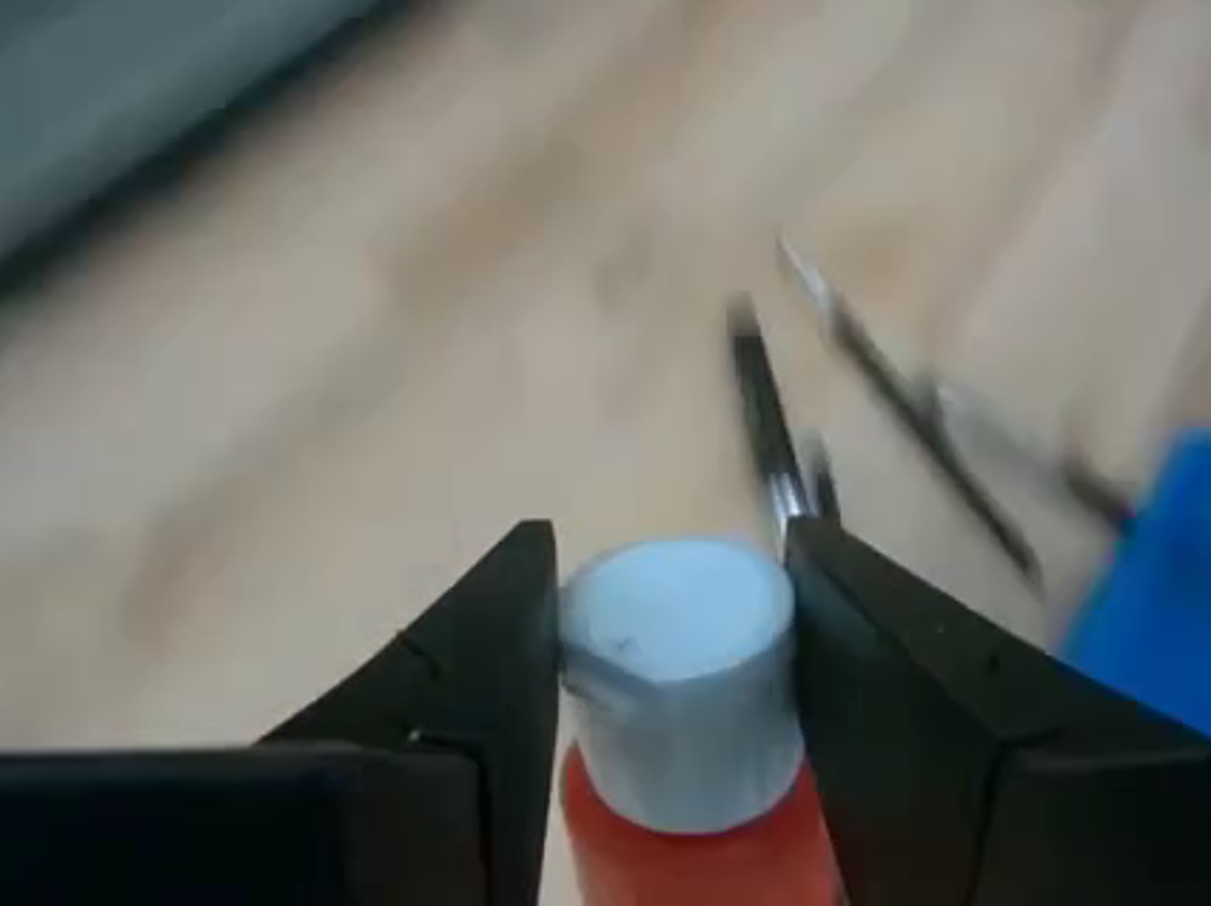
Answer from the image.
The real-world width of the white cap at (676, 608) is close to 2.1 cm.
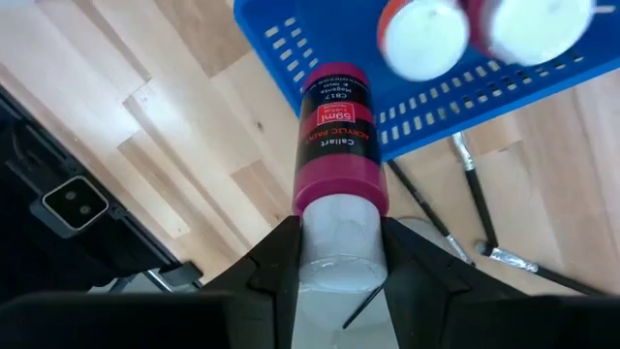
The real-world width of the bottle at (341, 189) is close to 3.1 cm.
